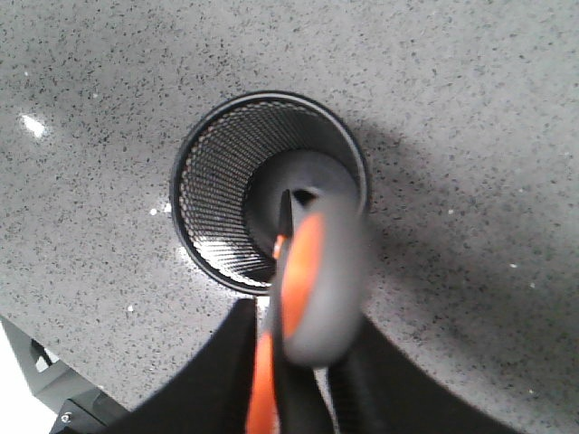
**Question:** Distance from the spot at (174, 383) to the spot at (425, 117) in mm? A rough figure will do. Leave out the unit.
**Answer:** 239

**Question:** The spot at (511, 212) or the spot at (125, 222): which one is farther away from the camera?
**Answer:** spot at (125, 222)

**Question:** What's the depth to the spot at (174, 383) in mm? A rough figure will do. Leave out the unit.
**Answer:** 76

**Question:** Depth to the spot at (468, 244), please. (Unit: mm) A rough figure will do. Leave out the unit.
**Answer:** 261

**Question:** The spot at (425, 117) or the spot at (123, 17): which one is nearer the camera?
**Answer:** spot at (425, 117)

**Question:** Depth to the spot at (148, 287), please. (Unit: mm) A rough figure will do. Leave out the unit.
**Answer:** 301

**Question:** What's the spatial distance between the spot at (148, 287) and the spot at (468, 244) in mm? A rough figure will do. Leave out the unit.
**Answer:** 206

